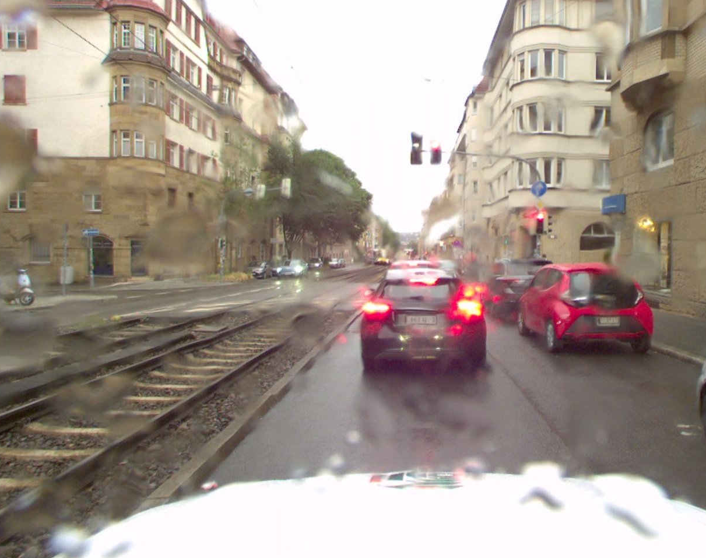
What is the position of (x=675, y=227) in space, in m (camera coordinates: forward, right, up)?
(13.77, 8.35, 1.31)

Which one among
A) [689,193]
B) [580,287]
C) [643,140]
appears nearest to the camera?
[580,287]

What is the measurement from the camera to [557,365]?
8.60 m

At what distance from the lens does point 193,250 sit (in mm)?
44082

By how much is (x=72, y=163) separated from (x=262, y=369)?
108ft

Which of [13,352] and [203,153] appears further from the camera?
[203,153]

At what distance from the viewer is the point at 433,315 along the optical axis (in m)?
7.63

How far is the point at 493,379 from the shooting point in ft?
24.0

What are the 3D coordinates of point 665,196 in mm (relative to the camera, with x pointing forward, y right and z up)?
(14291, 8389, 2188)

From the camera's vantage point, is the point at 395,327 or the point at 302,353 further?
the point at 302,353

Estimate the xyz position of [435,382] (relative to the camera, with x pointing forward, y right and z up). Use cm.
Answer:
(760, 114, -137)

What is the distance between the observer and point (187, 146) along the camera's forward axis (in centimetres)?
4189

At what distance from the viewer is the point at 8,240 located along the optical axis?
36839 millimetres

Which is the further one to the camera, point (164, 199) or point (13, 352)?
point (164, 199)

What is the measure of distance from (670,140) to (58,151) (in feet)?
112

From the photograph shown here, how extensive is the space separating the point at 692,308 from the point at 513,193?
868 inches

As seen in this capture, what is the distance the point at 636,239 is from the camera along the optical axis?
1620 cm

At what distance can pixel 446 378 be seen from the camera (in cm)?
748

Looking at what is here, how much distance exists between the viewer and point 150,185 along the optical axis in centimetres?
3589

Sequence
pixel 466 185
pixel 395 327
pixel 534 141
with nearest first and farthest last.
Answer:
pixel 395 327 → pixel 534 141 → pixel 466 185

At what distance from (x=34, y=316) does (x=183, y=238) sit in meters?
25.4

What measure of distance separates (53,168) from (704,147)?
35.8m

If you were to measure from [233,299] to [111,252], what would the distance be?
2470cm
